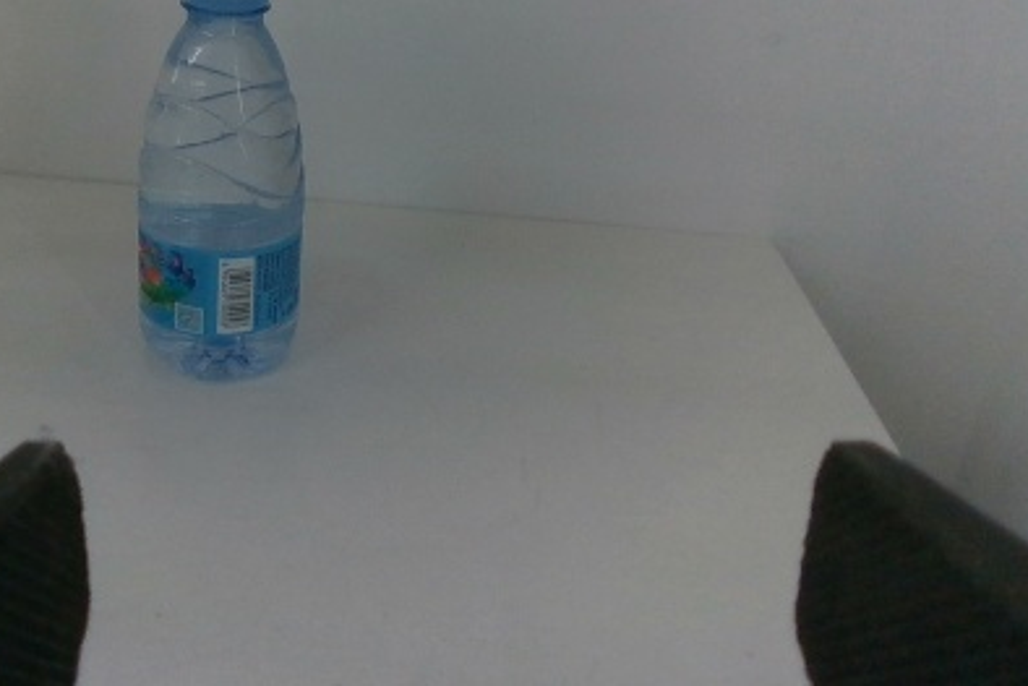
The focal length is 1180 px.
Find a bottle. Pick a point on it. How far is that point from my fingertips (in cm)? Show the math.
Where the fingertips would meet: pixel (449, 528), depth ≈ 11.9 cm
Bottle: pixel (223, 136), depth ≈ 43.9 cm
Ahead = object depth - fingertip depth = 43.9 - 11.9 = 32.0 cm
Right of the fingertips ≈ -6.6 cm
Down from the fingertips ≈ -6.0 cm
Total distance = sqrt(ahead^2 + right^2 + down^2) = sqrt(32.0^2 + (-6.6)^2 + (-6.0)^2) = 33.2 cm
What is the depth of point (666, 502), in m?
0.441
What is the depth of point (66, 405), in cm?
45.2
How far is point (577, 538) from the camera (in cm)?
41.7
